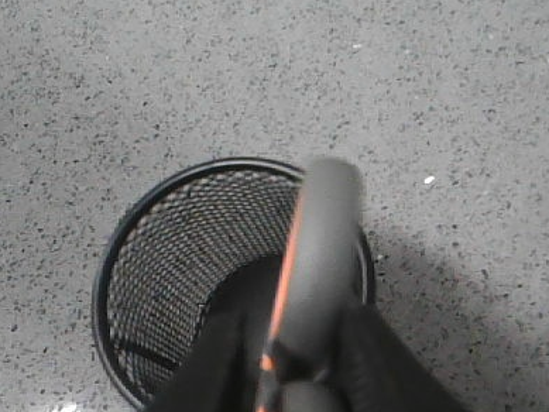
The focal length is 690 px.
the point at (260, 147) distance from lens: 34.0 centimetres.
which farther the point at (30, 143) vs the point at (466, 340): The point at (30, 143).
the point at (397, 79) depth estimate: 34.2 centimetres.
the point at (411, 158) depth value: 32.3 centimetres.
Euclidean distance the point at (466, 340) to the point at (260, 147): 13.2 centimetres.
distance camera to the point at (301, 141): 33.7 centimetres.
